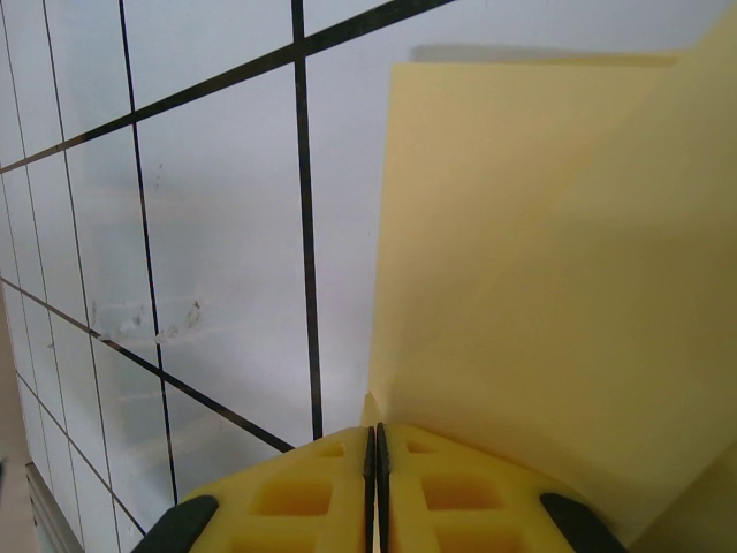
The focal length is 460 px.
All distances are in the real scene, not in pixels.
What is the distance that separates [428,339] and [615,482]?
0.036 m

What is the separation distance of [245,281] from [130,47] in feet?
0.336

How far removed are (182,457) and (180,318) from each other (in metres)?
0.061

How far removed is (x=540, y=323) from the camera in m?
0.067

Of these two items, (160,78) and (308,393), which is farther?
(160,78)

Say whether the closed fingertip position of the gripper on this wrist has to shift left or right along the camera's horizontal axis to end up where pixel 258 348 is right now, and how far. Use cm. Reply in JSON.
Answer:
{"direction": "left", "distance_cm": 3.3}

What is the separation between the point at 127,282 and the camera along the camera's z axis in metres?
0.197

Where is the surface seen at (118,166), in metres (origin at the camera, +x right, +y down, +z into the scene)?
(-0.102, -0.047, 0.185)

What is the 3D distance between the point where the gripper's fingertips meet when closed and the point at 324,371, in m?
0.024

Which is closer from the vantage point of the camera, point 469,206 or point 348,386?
point 469,206

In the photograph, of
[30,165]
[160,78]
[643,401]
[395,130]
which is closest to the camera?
[643,401]

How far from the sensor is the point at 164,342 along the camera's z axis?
17.8 cm

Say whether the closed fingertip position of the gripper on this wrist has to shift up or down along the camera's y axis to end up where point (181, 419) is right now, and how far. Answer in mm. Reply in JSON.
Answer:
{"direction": "down", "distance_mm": 20}

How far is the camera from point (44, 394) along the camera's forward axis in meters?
0.386

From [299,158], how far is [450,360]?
57 millimetres

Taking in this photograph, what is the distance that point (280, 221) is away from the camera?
112 mm

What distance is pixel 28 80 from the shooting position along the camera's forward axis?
269 millimetres

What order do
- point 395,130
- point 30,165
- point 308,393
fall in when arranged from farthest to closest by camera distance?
point 30,165, point 308,393, point 395,130

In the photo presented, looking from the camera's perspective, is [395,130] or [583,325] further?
[395,130]

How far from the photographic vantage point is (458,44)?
0.072 m

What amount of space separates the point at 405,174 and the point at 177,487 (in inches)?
6.89

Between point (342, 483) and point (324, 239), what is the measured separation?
2.07 inches

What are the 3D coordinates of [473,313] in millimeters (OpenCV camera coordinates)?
(18, 5, 75)

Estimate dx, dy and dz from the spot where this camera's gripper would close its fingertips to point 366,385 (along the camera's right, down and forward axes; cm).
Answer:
(-0.2, -1.2, 0.6)

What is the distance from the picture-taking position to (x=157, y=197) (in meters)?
0.162

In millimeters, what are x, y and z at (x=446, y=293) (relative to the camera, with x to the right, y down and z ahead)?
(14, 2, 80)

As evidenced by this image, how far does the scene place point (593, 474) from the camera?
64 millimetres
